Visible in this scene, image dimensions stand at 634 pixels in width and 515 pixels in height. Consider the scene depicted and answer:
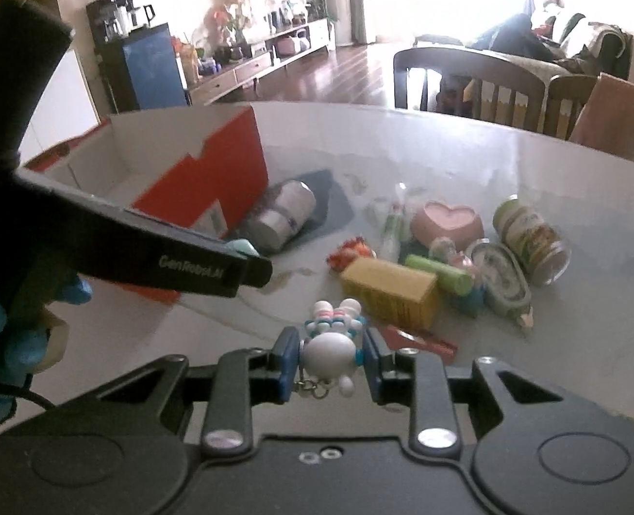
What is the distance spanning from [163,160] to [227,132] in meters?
0.186

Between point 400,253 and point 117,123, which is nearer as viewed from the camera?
point 400,253

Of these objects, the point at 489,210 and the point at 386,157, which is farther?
the point at 386,157

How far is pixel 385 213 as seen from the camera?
0.365 meters

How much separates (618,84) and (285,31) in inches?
123.59

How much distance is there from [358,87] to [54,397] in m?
3.069

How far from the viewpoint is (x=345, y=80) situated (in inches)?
118.22

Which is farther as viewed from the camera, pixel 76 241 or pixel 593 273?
pixel 593 273

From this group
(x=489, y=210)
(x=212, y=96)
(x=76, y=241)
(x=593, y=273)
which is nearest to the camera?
(x=76, y=241)

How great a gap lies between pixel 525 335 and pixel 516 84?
0.774 m

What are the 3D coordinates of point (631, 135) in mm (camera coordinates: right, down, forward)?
(825, -326, 643)

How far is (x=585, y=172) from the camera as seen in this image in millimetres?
386

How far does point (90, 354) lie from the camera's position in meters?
0.273

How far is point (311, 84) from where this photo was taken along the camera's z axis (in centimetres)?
297.9

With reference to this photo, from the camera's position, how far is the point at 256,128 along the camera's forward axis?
1.236 feet

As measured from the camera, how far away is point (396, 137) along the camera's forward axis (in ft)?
1.594

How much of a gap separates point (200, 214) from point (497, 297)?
0.265 metres

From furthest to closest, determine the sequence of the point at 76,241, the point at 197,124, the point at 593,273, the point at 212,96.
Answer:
1. the point at 212,96
2. the point at 197,124
3. the point at 593,273
4. the point at 76,241

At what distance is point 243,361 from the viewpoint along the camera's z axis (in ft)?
0.301

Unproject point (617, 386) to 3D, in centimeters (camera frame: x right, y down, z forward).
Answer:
(22.3, 9.8, 18.9)

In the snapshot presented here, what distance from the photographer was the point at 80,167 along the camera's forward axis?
42.6 cm

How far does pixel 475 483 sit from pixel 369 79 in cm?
337.5

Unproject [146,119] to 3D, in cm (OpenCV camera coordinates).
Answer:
(-23.5, -18.8, 43.2)
